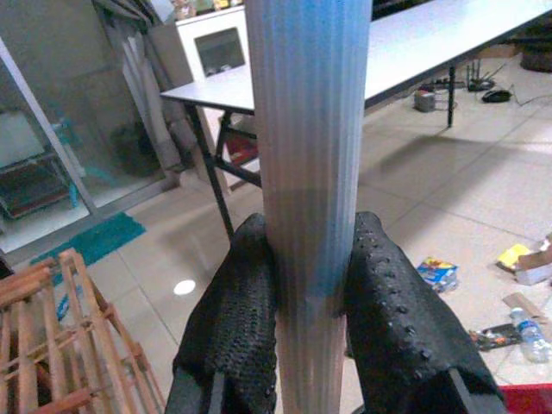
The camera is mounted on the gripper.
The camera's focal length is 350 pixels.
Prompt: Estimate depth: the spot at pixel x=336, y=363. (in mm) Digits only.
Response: 105

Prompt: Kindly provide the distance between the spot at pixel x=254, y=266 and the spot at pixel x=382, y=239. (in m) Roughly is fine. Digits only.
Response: 0.03

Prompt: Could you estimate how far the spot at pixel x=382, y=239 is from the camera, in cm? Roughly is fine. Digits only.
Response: 8

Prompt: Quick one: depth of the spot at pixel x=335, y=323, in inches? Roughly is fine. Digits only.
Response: 4

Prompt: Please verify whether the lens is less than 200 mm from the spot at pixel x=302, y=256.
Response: Yes.

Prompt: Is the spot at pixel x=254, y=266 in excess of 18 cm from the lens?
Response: No.

